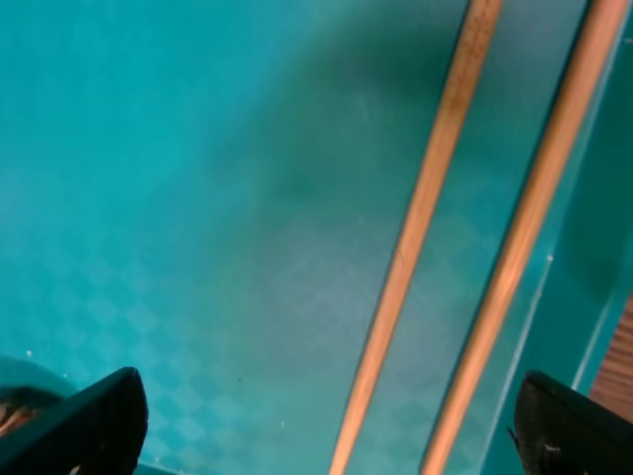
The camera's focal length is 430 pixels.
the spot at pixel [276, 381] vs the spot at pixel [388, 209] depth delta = 4 cm
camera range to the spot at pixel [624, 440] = 6 cm
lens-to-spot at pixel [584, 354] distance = 11 cm
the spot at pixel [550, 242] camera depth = 12 cm
